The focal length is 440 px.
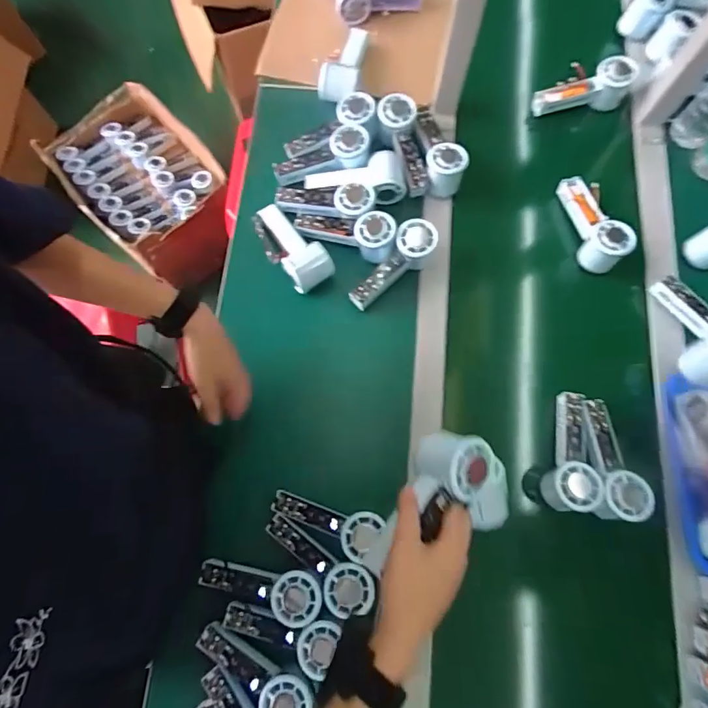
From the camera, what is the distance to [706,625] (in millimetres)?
530

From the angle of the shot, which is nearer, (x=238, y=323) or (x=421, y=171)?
(x=421, y=171)

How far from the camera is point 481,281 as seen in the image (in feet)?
3.62

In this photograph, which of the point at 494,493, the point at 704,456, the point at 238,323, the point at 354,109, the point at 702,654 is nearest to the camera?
the point at 494,493

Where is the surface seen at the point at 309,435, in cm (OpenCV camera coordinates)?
(-7.4, 13.5, 73.6)

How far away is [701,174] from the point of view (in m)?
0.73

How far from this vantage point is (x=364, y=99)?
67.6 centimetres

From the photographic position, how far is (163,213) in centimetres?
124.7

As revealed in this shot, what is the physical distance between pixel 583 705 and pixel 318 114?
1518 mm

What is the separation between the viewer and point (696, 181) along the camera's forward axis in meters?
0.74

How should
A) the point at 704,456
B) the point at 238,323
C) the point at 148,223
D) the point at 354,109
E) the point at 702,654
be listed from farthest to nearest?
the point at 148,223 > the point at 238,323 > the point at 354,109 > the point at 704,456 > the point at 702,654

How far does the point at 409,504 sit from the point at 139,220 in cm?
116.2

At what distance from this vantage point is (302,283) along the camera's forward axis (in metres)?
0.64

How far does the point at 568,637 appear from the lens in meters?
1.31

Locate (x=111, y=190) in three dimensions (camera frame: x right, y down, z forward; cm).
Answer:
(-69.5, -46.7, 126.7)

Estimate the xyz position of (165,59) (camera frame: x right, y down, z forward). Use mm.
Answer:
(-733, -1145, 1719)

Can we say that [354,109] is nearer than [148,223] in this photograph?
Yes

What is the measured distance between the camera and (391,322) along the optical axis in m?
0.72

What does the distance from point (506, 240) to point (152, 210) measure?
96.5cm

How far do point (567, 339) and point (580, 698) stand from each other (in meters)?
0.95

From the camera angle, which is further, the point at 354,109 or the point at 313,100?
the point at 313,100

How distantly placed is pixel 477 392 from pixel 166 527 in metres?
0.71

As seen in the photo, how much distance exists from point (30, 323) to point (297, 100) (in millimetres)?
670
